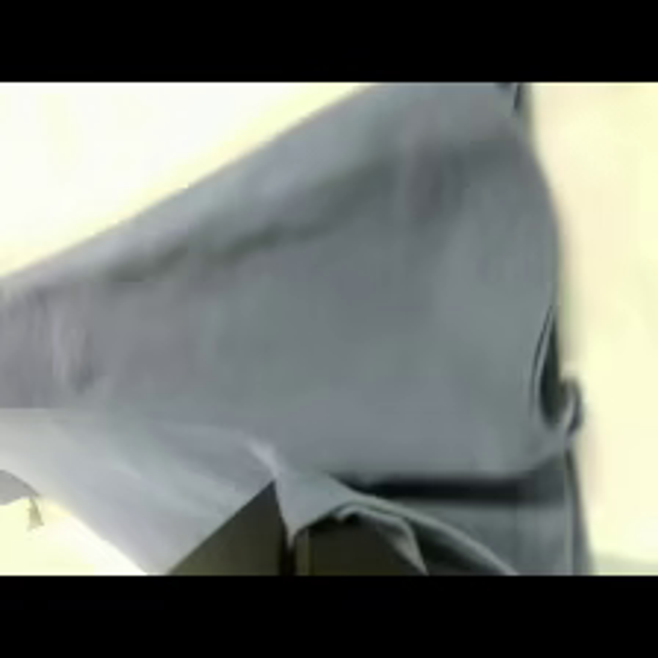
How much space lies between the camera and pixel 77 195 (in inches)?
15.41

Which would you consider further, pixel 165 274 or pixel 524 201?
pixel 165 274

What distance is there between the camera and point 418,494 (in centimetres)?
24.9

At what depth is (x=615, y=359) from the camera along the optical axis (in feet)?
0.622

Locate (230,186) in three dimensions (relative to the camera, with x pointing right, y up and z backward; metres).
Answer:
(-0.023, 0.075, -0.283)

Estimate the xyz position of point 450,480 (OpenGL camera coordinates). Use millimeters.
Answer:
(59, -41, -240)

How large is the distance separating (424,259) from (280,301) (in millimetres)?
71

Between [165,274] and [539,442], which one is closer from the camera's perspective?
[539,442]

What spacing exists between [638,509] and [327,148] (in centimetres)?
15.6

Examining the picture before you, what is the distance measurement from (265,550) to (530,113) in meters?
0.141

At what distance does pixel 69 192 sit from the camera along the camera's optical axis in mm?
399

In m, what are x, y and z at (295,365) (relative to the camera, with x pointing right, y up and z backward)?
(0.004, 0.000, -0.281)

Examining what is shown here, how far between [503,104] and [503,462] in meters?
0.113

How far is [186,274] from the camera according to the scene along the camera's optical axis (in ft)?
1.040

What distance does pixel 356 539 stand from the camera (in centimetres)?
14.8

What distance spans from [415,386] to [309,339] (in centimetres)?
5.1

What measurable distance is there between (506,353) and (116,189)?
235 millimetres

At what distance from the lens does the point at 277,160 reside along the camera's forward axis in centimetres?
26.3

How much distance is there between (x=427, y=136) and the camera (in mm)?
217

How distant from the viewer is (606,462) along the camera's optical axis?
7.87 inches
